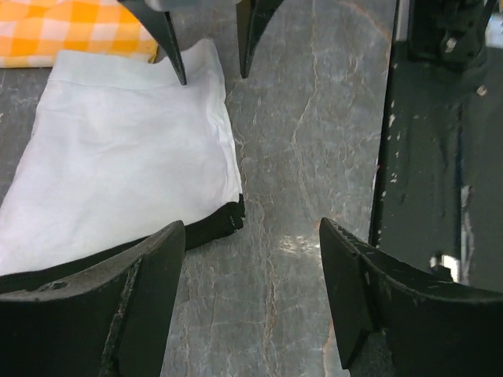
| distance from fingertips to the orange checked cloth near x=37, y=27 | 34.2 centimetres |
